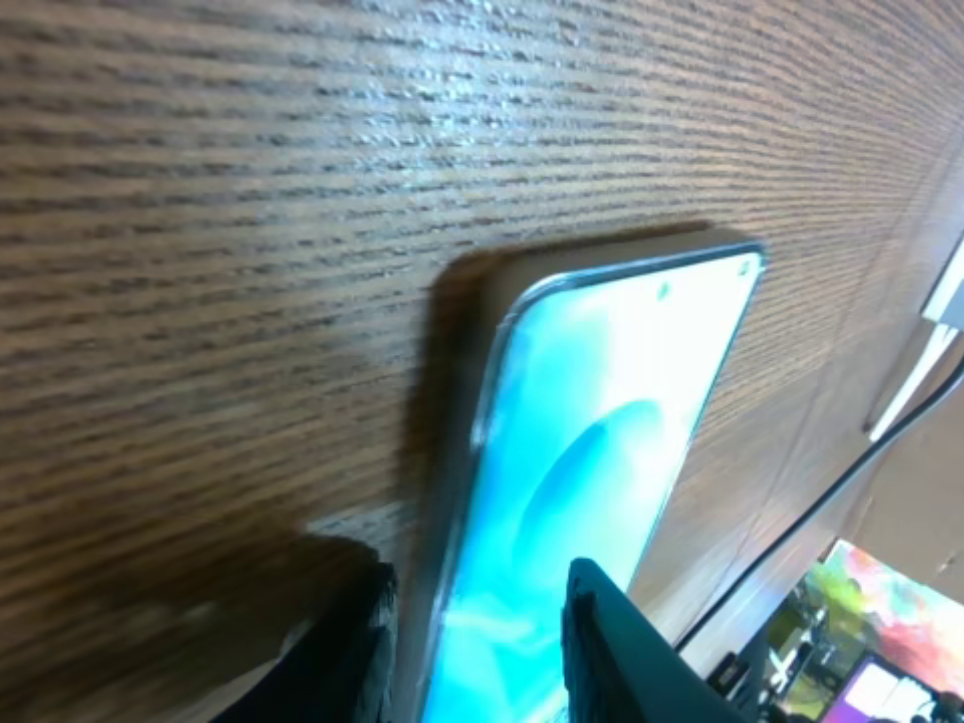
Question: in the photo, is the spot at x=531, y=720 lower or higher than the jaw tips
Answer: Lower.

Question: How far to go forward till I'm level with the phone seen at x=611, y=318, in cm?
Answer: 1.5 cm.

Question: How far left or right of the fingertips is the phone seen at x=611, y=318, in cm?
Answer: Right by 1.9 cm.

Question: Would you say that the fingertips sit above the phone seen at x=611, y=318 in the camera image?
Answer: No.

